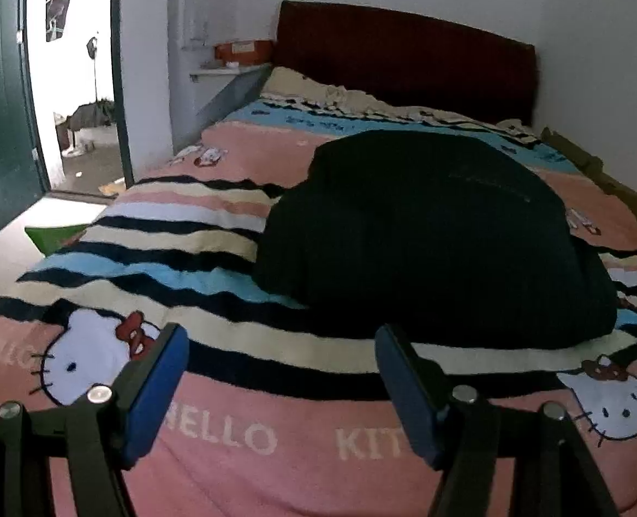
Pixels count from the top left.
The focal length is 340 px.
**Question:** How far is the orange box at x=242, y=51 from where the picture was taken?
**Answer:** I'd say 54.0 inches.

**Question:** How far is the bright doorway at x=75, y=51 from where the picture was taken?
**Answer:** I'd say 68.4 inches.

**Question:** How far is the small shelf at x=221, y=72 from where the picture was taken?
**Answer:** I'd say 49.8 inches.

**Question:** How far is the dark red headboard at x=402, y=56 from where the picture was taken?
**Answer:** I'd say 56.9 inches.

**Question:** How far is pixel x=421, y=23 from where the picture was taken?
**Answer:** I'd say 53.3 inches.

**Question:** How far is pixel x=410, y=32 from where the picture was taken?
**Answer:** I'd say 54.5 inches.

